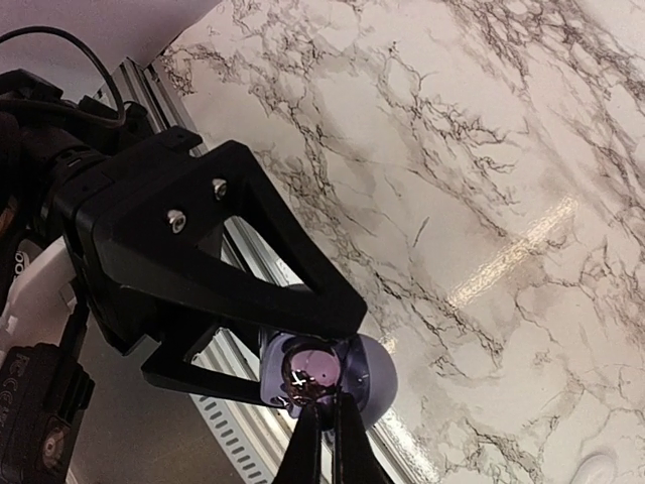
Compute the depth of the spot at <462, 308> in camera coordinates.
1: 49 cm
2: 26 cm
2
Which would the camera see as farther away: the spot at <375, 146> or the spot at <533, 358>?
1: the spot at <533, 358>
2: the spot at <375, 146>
2
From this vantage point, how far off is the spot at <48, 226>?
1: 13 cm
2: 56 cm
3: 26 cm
1
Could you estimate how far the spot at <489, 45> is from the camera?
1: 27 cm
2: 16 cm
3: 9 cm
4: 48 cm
1
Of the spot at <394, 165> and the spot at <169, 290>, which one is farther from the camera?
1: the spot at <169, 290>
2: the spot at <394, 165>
2
